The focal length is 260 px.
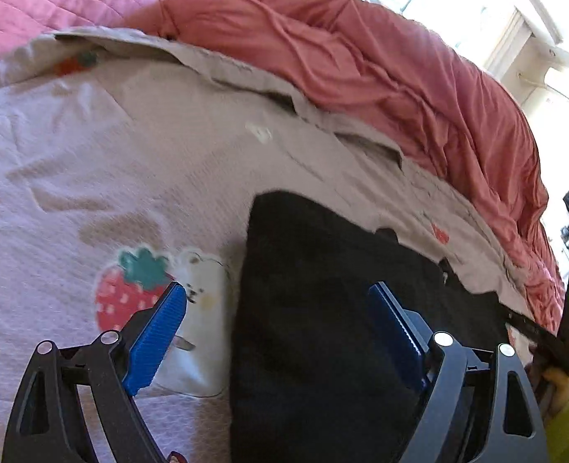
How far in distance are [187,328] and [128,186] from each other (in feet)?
0.336

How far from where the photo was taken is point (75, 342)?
0.083 m

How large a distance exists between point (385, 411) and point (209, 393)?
0.092 meters

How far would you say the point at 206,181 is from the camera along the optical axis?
188 millimetres

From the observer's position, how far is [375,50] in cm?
38.6

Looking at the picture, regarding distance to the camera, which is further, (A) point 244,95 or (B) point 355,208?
(A) point 244,95

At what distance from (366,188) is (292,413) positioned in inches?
10.70

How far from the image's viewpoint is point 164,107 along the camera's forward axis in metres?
0.215

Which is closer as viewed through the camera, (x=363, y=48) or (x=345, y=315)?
(x=345, y=315)

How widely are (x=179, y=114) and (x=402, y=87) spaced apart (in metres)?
0.429

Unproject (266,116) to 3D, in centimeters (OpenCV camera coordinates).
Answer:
(-2.2, -14.8, 30.5)

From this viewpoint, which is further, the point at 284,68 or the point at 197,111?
the point at 284,68

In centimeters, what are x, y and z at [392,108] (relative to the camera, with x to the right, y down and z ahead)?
(22.0, -24.2, 43.5)

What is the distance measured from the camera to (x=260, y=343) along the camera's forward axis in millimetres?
116

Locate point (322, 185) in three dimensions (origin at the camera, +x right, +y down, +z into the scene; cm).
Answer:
(4.1, -4.9, 27.0)

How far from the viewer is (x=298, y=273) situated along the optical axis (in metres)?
0.142

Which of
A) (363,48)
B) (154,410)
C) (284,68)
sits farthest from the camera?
(363,48)

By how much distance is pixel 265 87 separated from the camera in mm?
320

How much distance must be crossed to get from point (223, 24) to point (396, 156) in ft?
1.307

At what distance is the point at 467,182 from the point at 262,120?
0.523 m

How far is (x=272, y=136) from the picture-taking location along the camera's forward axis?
11.15 inches

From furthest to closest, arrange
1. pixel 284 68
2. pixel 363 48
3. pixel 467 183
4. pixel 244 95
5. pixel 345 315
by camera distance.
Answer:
1. pixel 467 183
2. pixel 363 48
3. pixel 284 68
4. pixel 244 95
5. pixel 345 315

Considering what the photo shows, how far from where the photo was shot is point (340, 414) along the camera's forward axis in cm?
9.8
